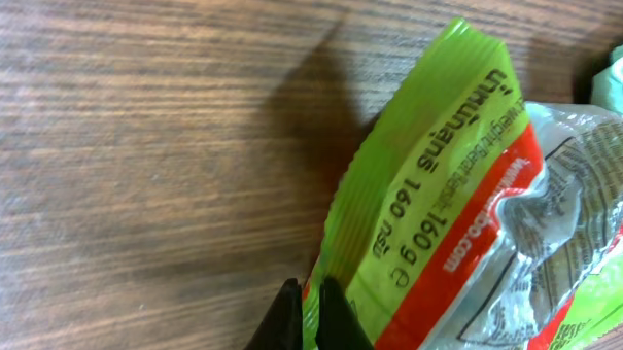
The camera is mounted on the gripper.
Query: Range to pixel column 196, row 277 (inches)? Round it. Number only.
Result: 4
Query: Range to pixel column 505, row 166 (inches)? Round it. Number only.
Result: 3
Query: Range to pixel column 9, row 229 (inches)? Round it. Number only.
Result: 3
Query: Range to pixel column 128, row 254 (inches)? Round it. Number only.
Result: 3
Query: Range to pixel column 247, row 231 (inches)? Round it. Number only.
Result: 4
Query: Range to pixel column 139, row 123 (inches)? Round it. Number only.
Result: 3
